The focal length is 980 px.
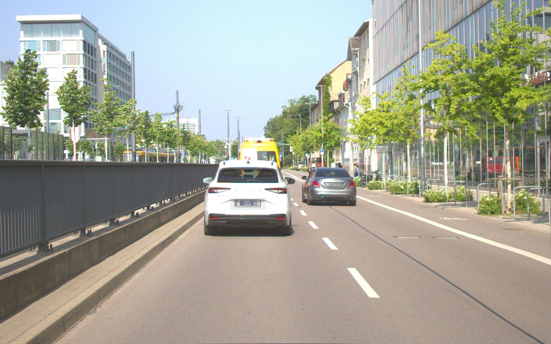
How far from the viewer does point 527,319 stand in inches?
394

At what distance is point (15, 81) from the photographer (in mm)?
39225

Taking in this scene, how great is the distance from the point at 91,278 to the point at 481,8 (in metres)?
42.5

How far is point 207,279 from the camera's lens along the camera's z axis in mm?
12893

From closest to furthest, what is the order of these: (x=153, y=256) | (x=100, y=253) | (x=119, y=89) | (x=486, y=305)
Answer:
(x=486, y=305), (x=100, y=253), (x=153, y=256), (x=119, y=89)

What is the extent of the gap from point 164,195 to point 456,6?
3986cm

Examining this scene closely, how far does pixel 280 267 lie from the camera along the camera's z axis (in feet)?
47.2

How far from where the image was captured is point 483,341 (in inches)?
342

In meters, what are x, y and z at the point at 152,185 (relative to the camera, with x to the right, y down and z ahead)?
(-2.44, 0.35, 19.82)

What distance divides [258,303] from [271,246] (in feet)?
23.9

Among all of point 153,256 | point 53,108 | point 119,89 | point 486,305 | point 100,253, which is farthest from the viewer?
point 119,89

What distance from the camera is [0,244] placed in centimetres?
881

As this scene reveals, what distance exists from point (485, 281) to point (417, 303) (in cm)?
260

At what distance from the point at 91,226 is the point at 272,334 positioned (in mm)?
4968

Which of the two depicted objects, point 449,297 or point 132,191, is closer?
point 449,297

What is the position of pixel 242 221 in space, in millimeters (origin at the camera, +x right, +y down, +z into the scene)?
(-612, 1050, 19468)

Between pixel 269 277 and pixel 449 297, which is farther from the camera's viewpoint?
pixel 269 277

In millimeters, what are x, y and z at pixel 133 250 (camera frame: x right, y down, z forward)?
(-2172, 1262, 15197)

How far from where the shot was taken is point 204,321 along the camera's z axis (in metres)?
9.53

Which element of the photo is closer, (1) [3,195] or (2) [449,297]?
(1) [3,195]

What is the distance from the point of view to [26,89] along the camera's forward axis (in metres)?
39.5

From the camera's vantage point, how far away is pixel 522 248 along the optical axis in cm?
1813

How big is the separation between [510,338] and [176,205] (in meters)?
15.1
